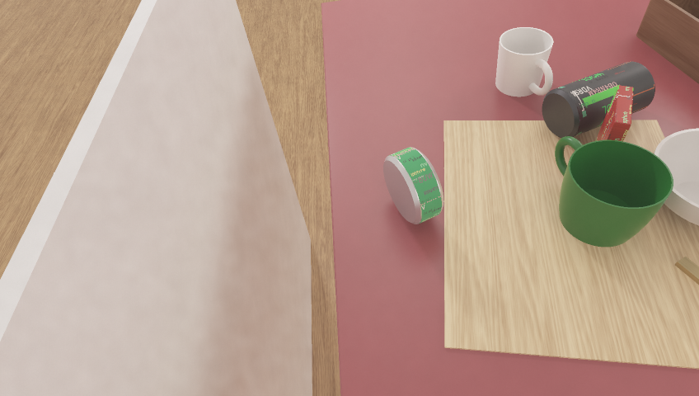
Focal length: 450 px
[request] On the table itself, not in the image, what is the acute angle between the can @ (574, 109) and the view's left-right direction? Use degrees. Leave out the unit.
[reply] 22
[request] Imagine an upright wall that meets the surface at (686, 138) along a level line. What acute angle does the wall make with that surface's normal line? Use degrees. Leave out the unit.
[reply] 83
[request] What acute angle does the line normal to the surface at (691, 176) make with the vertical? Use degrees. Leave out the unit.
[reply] 33
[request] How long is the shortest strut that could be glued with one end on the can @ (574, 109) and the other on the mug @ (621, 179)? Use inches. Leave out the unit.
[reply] 1.8
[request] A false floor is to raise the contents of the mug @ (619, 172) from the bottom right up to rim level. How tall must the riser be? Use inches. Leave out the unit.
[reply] 2.8
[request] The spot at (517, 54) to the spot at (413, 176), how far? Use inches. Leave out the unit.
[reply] 10.6
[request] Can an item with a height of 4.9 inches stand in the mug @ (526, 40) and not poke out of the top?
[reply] No
